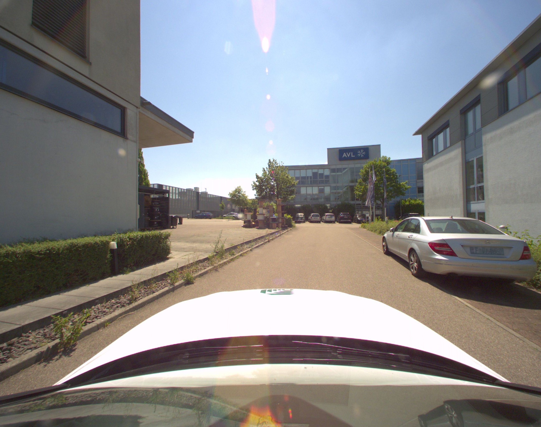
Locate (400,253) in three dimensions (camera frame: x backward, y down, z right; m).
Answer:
(-5.98, 1.21, 3.72)

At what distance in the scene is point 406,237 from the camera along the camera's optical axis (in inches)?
215

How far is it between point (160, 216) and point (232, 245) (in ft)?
45.0

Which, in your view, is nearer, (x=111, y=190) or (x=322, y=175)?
(x=111, y=190)

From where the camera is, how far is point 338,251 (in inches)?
326

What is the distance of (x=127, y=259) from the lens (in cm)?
500

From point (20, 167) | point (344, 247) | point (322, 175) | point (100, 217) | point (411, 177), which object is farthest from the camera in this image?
point (322, 175)

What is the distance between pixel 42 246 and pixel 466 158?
19400 mm

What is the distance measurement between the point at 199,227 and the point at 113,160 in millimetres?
15985

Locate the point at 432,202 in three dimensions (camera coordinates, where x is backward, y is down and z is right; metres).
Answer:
(-17.27, -0.80, 13.52)

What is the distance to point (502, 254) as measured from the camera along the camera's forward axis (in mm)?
3762

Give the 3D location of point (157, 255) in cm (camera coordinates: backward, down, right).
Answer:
(-580, 123, -334)

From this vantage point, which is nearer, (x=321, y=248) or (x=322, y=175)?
(x=321, y=248)

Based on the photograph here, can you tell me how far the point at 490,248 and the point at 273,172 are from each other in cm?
2998

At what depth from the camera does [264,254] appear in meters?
7.89

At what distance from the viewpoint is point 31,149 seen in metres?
4.10

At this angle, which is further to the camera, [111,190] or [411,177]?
[411,177]

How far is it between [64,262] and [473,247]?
298 inches

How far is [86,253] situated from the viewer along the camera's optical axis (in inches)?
157

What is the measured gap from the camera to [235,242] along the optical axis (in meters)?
9.86

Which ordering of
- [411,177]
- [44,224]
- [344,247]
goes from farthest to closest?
[411,177], [344,247], [44,224]

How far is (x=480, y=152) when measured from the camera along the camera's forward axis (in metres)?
11.9

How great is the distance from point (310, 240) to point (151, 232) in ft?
27.5
